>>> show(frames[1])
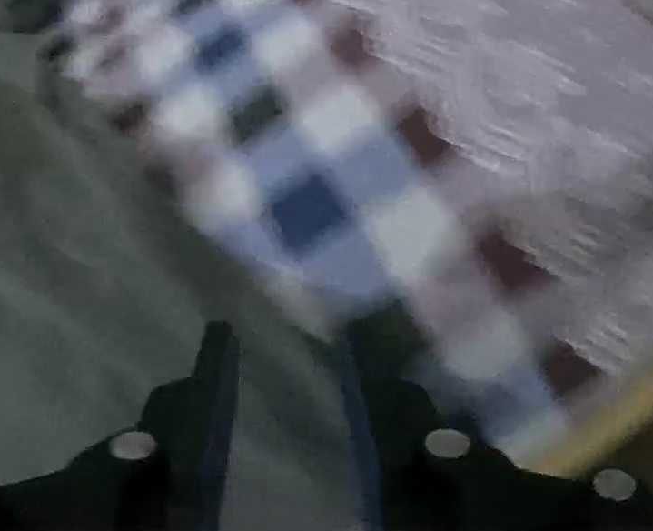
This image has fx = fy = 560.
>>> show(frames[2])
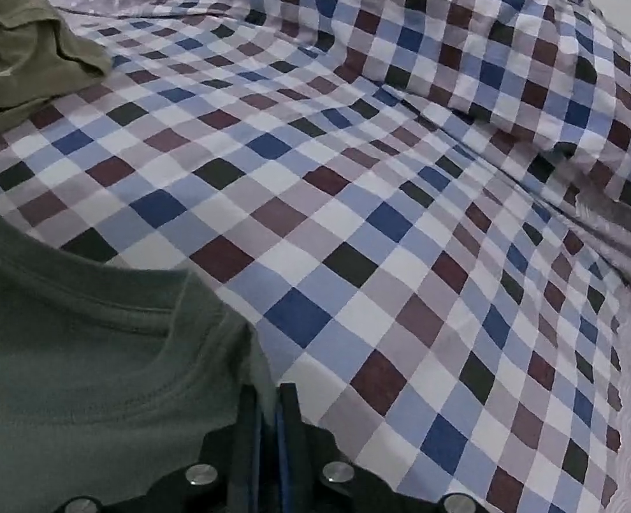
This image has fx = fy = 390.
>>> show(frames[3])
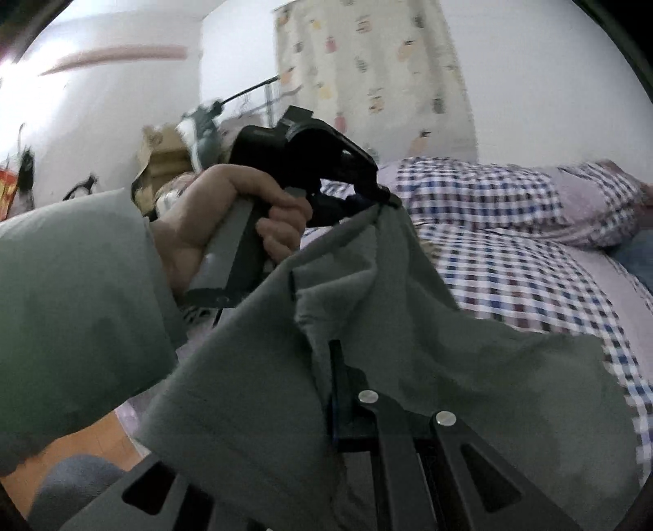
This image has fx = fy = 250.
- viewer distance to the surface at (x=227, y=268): 129 mm
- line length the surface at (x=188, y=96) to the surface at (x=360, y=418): 2523 mm
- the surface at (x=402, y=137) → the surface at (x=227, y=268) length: 1371 mm
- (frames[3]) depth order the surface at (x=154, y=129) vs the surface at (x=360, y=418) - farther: The surface at (x=154, y=129)
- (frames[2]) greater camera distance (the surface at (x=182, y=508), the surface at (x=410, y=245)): The surface at (x=410, y=245)
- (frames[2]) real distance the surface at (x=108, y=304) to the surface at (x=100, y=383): 31 mm
